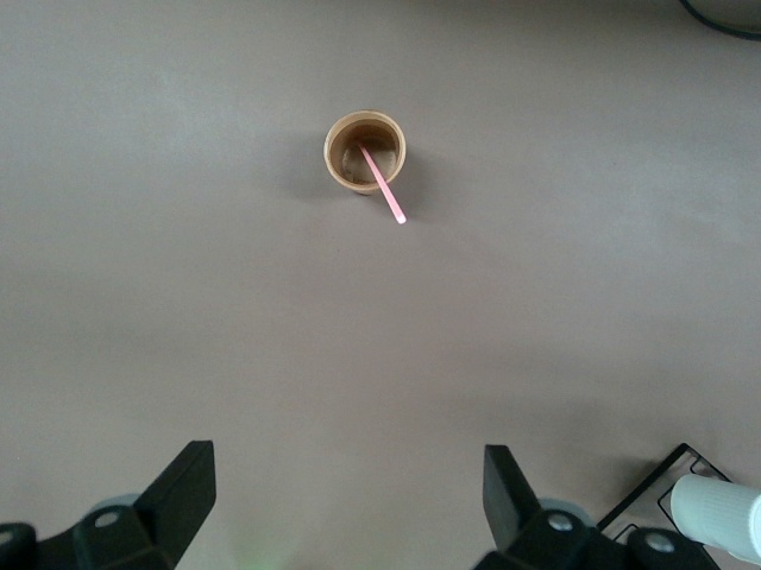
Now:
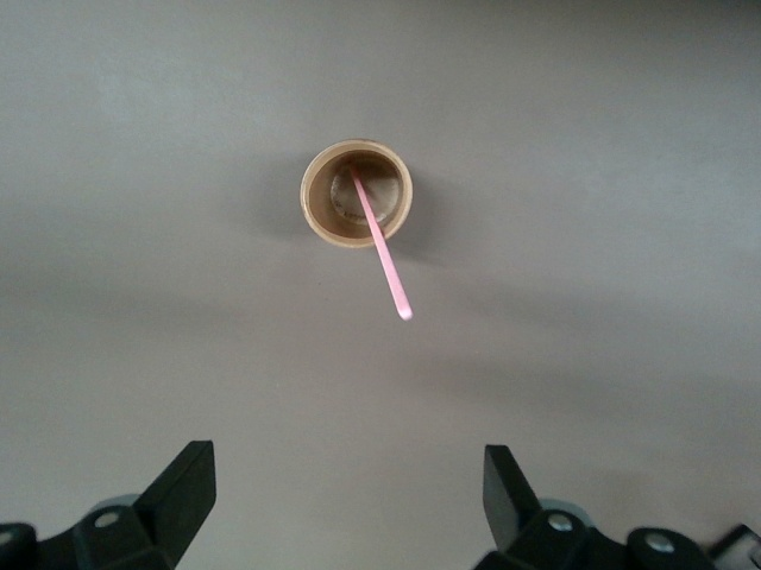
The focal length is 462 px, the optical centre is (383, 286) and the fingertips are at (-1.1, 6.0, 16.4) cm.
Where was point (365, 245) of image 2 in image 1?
[371, 188]
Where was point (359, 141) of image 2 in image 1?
[368, 111]
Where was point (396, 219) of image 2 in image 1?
[394, 169]
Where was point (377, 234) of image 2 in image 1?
[381, 180]
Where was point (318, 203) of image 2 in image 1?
[335, 162]
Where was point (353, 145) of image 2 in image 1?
[364, 114]
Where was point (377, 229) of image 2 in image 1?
[381, 177]
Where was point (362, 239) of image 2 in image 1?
[368, 185]
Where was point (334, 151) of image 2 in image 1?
[350, 119]
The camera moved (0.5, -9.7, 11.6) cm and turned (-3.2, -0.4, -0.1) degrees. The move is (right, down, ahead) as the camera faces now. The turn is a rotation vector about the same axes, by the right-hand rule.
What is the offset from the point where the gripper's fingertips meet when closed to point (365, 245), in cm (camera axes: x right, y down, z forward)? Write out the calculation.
Same point in image 1: (371, 188)
Lens distortion: small
Corrected for the turn = (371, 188) rotated by (3.2, 0.4, 0.1) degrees = (374, 161)
Parallax in y = 161 - 245 = -84 px
Pixels from centre = 161 - 286 = -125 px
Depth = (focal length * move down - pixels from centre * move ahead) / parallax = (462 * (-9.7) - (-125) * 11.6) / (-84) = (-4481.4 - (-1450)) / (-84) = -3031.4 / (-84) = 36.1 cm
Right of the camera = (x - centre x) * depth / focal length = (365 - 383) * 36.1 / 462 = -1.4 cm
Down from the camera = (y - centre y) * depth / focal length = (245 - 286) * 36.1 / 462 = -3.2 cm
From the fingertips = (right, down, depth) - fingertips = (-1.4, -3.2, 36.1) - (-1.1, 6.0, 16.4) = (-0.3, -9.2, 19.7) cm
Would the fingertips close on that exact spot? no
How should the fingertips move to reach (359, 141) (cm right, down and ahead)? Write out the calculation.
Same point in image 1: (368, 111)
Lens distortion: small
Corrected for the turn = (368, 111) rotated by (3.2, 0.4, 0.1) degrees = (371, 81)
Parallax in y = 81 - 141 = -60 px
Pixels from centre = 81 - 286 = -205 px
Depth = (focal length * move down - pixels from centre * move ahead) / parallax = (462 * (-9.7) - (-205) * 11.6) / (-60) = (-4481.4 - (-2378)) / (-60) = -2103.4 / (-60) = 35.1 cm
Right of the camera = (x - centre x) * depth / focal length = (359 - 383) * 35.1 / 462 = -1.8 cm
Down from the camera = (y - centre y) * depth / focal length = (141 - 286) * 35.1 / 462 = -11.0 cm
From the fingertips = (right, down, depth) - fingertips = (-1.8, -11.0, 35.1) - (-1.1, 6.0, 16.4) = (-0.7, -17.0, 18.7) cm
Would the fingertips close on that exact spot? no
